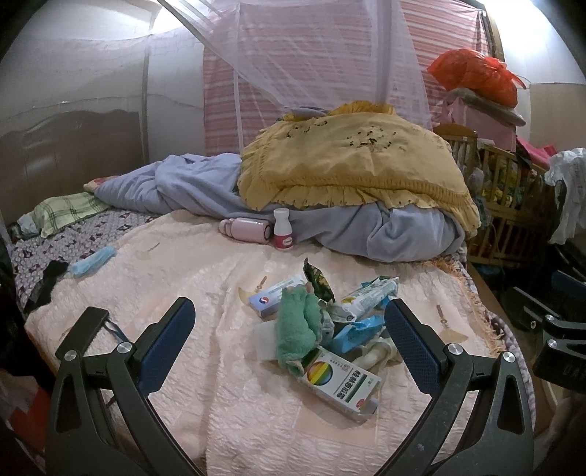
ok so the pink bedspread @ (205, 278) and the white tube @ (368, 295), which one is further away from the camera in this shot the pink bedspread
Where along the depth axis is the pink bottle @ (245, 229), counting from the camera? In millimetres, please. roughly 623 mm
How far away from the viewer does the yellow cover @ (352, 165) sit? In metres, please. roughly 0.505 m
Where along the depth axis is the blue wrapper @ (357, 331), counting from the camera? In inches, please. roughly 11.4 in
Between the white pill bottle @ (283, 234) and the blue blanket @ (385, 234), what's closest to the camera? the blue blanket
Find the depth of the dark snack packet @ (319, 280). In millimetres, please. roughly 367 mm
